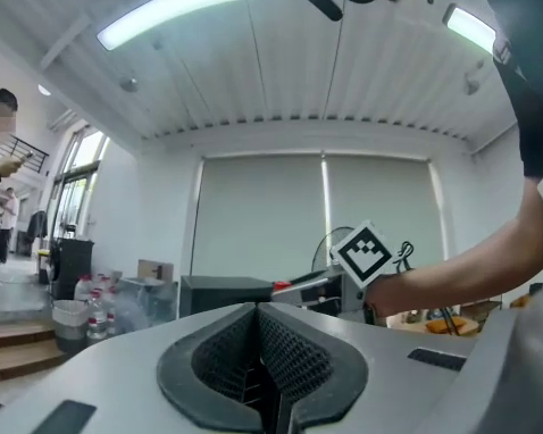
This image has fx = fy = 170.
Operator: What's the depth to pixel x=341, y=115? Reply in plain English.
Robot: The camera is separated from pixel x=341, y=115 by 201.2 cm.
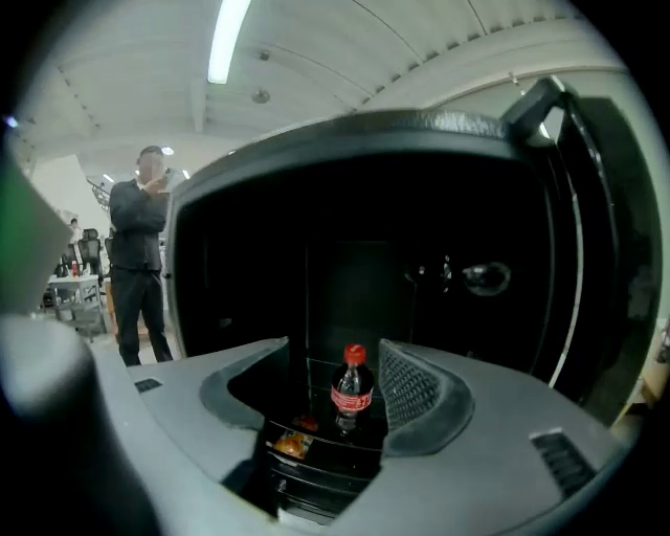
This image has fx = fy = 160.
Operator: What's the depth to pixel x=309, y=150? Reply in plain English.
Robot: The camera is separated from pixel x=309, y=150 by 9.1 cm.
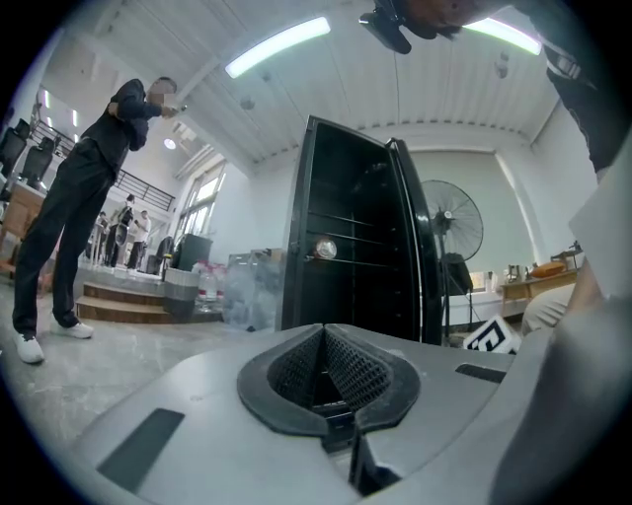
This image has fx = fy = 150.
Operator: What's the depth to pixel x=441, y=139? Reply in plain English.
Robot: The camera is separated from pixel x=441, y=139 by 163.0 cm.
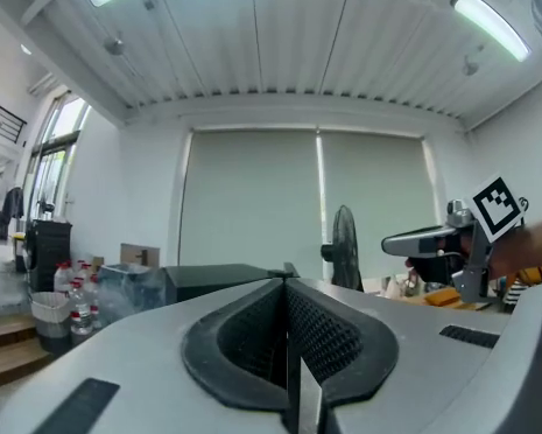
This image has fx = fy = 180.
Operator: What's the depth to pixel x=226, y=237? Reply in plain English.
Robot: The camera is separated from pixel x=226, y=237 by 202.8 cm.
